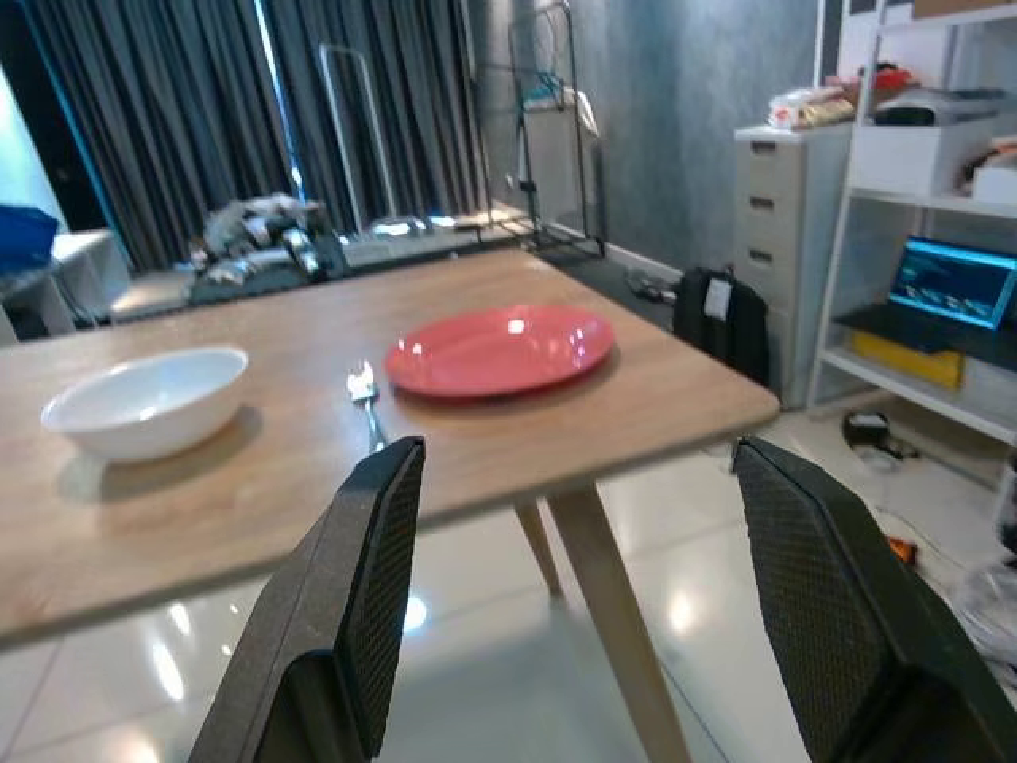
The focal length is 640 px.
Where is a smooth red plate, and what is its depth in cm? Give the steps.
Pixel: (453, 345)
Edge pixels: (387, 368), (613, 335)
Apparent size = sqrt((613 - 387)**2 + (368 - 335)**2) = 228 px
Real size ~ 19.5 cm
Distance = focal length * real size / apparent size = 640 * 19.5 / 228 = 54.7 cm
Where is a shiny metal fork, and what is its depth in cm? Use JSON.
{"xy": [361, 388], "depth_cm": 52.6}
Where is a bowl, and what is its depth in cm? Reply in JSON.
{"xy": [188, 404], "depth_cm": 44.3}
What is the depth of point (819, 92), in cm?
150.4
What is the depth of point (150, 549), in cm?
35.6
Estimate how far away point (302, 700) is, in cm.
5.8
